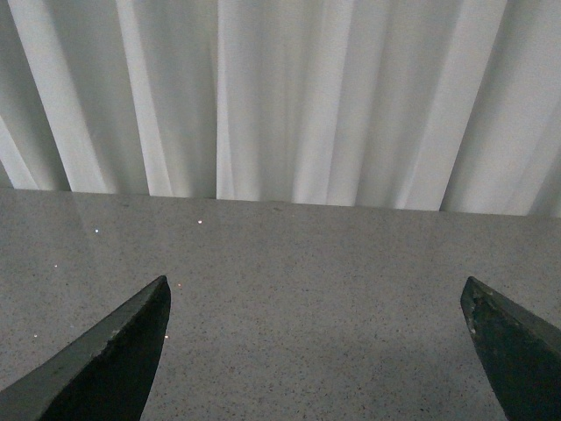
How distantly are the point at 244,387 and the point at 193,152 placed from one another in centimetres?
43.4

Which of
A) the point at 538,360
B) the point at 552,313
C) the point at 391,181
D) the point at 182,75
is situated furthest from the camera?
the point at 391,181

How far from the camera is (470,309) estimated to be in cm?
9.6

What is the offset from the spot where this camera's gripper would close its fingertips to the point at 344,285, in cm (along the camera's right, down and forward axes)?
(8.1, 7.6, 38.8)

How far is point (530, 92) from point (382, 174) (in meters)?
0.26

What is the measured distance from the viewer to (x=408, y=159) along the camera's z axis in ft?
2.05

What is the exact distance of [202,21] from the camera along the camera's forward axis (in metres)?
0.53

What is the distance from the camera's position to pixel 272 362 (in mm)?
380

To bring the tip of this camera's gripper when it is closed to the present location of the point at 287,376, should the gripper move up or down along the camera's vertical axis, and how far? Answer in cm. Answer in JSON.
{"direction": "down", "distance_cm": 14.8}

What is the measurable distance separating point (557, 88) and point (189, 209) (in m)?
0.63

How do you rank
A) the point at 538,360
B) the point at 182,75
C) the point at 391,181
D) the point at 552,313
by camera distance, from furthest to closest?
the point at 391,181
the point at 182,75
the point at 552,313
the point at 538,360

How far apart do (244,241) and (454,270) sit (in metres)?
0.33

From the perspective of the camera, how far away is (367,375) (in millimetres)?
368

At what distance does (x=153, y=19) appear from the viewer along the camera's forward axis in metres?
0.50

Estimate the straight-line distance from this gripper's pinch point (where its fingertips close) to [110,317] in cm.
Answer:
5.3

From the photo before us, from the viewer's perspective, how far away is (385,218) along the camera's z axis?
0.65 m

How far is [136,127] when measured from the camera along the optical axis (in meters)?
0.62

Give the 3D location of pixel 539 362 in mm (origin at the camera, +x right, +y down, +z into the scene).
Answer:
(55, 31, 73)

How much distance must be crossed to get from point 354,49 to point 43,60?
0.48 meters

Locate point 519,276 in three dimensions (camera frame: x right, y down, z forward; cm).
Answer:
(35.6, 9.1, 51.5)

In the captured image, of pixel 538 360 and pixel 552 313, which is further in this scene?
pixel 552 313

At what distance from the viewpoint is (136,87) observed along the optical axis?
1.810 ft

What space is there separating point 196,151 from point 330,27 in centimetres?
31.2

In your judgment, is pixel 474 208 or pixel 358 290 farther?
pixel 474 208

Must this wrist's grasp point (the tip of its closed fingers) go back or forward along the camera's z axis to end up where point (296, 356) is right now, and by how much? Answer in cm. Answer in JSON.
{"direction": "forward", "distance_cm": 28.6}

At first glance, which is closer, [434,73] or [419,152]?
[434,73]

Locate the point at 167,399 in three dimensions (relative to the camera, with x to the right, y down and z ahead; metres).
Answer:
(-0.110, 0.180, 0.340)
